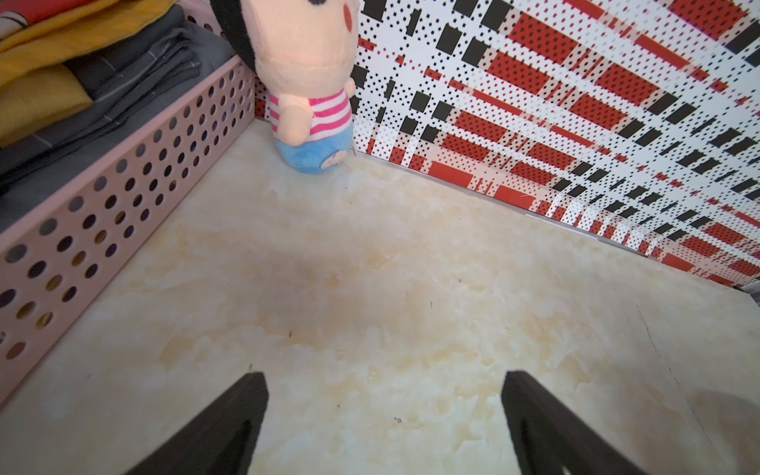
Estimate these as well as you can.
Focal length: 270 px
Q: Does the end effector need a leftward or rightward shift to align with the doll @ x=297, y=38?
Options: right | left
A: left
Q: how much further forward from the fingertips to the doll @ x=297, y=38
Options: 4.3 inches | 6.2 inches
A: 6.2 inches
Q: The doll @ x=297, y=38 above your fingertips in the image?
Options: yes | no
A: yes
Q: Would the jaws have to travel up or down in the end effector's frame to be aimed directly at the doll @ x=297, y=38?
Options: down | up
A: up
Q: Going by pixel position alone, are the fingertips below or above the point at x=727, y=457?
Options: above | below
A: above
